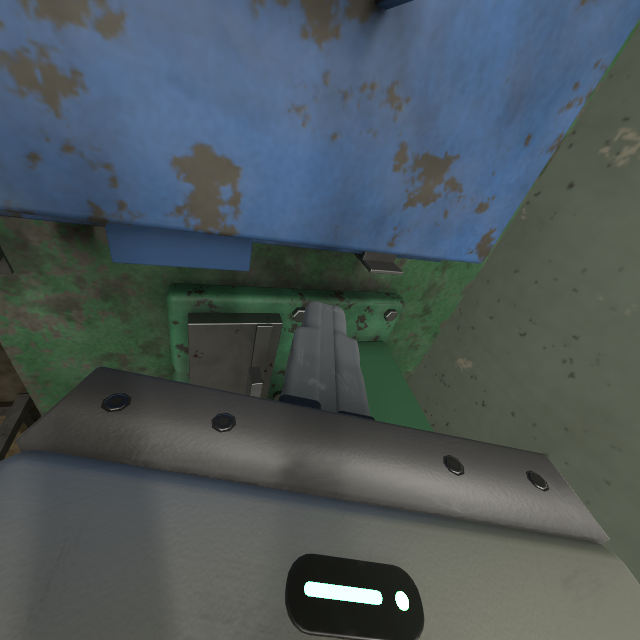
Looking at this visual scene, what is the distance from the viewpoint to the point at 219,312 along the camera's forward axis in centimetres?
31.0

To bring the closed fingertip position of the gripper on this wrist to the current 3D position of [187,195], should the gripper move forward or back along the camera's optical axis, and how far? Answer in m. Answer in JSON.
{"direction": "back", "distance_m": 0.033}

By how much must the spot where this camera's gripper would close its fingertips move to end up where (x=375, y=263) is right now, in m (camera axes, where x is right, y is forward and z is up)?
(0.036, 0.035, 0.038)

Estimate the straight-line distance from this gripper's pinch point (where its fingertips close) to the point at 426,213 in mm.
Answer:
87

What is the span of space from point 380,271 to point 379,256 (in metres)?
0.015

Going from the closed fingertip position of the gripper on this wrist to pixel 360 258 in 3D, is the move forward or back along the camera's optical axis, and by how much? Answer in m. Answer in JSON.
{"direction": "forward", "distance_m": 0.037}

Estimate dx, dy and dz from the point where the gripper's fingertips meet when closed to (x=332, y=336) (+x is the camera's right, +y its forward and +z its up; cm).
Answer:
(0.4, -3.2, -0.7)

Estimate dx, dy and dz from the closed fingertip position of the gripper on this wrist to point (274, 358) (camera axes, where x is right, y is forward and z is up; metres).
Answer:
(-0.059, 0.203, -0.049)

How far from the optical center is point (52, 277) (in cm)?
26.4

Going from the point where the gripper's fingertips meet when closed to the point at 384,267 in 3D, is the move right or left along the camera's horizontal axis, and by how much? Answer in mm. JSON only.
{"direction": "right", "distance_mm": 42}

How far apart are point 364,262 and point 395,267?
0.074ft

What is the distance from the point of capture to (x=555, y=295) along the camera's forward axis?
1.670 feet

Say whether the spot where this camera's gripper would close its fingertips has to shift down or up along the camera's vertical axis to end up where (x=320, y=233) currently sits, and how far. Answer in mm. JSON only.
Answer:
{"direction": "up", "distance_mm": 46}

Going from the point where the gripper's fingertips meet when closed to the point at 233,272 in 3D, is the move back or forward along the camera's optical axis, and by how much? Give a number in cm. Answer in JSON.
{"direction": "forward", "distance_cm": 16.5}

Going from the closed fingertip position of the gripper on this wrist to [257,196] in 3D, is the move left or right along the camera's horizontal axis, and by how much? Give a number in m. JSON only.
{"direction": "left", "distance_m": 0.030}

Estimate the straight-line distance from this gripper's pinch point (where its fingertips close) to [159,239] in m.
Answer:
0.094

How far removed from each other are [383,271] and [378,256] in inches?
0.55

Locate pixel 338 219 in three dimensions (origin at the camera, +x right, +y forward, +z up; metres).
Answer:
(0.010, 0.148, 0.053)

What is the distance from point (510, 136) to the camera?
0.149 meters

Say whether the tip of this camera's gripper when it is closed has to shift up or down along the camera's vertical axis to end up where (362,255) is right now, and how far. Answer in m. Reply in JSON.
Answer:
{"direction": "up", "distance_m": 0.043}
